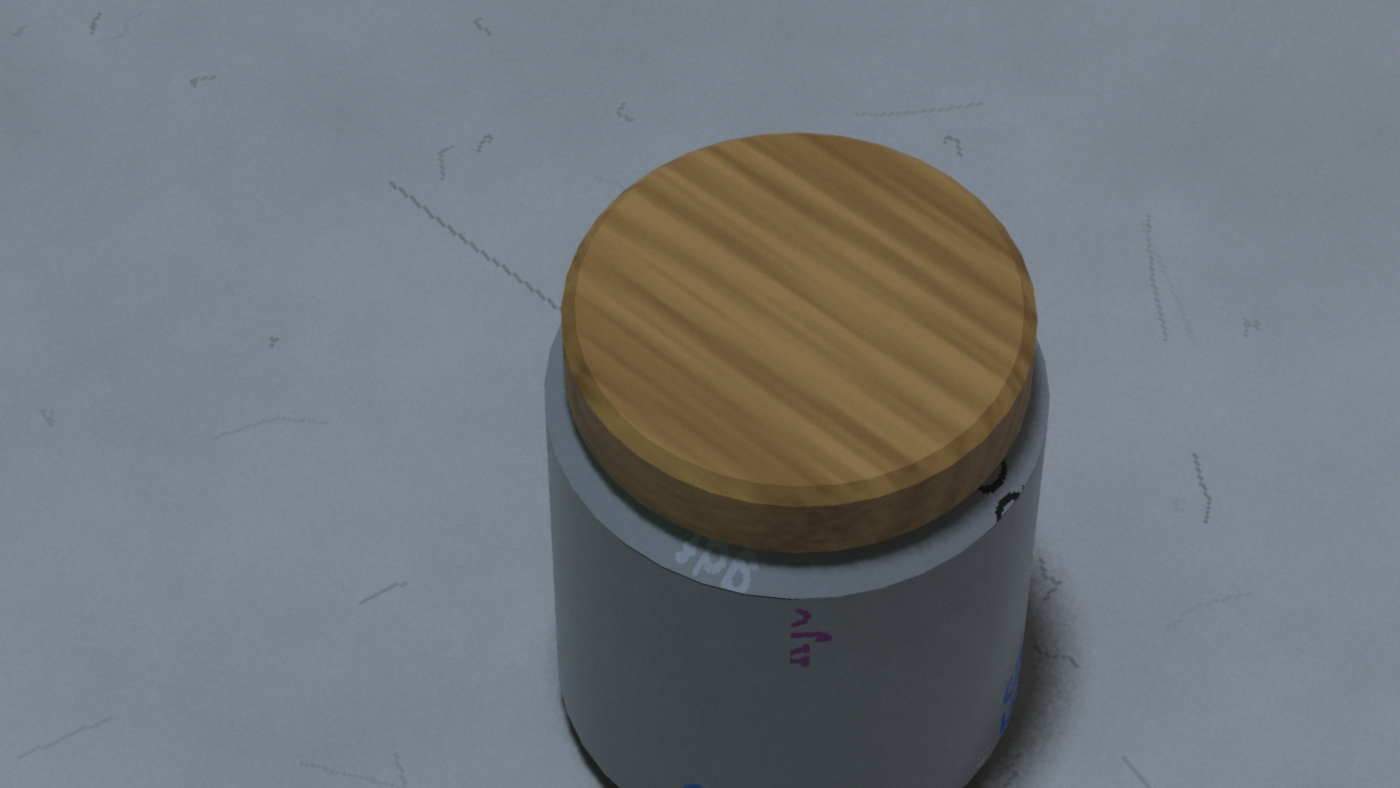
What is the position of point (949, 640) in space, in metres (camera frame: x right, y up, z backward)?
(0.036, -0.036, -0.597)

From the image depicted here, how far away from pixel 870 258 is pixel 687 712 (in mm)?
74

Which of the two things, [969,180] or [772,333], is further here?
[969,180]

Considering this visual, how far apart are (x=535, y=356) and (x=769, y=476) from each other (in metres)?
0.139

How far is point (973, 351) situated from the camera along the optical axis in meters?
0.576

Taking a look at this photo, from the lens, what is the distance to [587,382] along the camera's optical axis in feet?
1.883

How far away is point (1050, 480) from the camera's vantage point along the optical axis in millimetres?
680

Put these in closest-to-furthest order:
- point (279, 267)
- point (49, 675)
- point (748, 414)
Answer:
point (748, 414), point (49, 675), point (279, 267)

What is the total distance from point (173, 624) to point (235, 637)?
1.0 cm

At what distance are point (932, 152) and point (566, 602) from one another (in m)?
0.143

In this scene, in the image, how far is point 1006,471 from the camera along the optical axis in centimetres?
58.5

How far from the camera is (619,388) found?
22.53 inches

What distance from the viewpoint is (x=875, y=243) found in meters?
0.588

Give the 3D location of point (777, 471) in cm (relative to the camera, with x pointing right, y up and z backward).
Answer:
(1.1, -1.1, -56.4)

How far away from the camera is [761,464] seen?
1.852ft

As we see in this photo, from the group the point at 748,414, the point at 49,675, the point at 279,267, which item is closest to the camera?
the point at 748,414

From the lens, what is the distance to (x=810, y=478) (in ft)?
1.847

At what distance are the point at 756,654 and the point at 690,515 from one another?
2.8 centimetres

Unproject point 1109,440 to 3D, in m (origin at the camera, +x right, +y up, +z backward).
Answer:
(0.068, -0.008, -0.685)

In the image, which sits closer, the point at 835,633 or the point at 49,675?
the point at 835,633

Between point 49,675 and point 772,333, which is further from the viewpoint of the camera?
point 49,675

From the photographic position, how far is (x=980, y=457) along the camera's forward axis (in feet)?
1.877

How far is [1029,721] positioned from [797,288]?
103 millimetres
